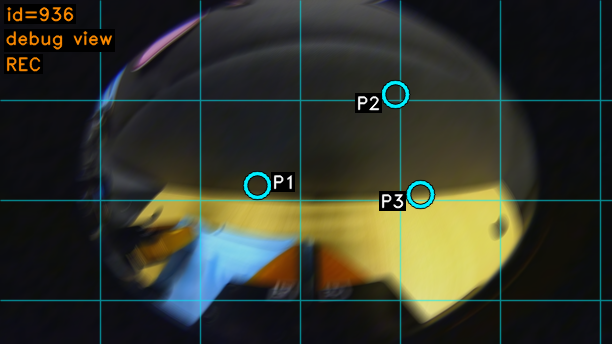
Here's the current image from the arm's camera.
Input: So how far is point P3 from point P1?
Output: about 30.0 centimetres
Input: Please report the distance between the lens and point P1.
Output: about 25.3 centimetres
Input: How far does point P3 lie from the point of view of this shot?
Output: about 23.0 centimetres
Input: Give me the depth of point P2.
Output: about 9.8 centimetres
